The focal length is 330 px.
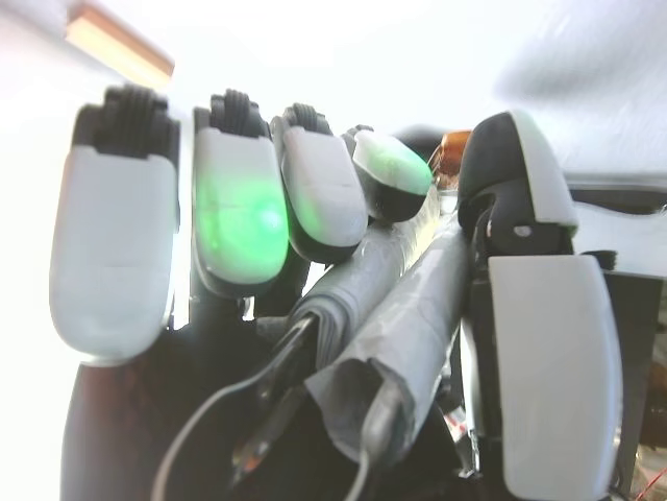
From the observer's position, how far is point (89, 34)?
18.6 cm
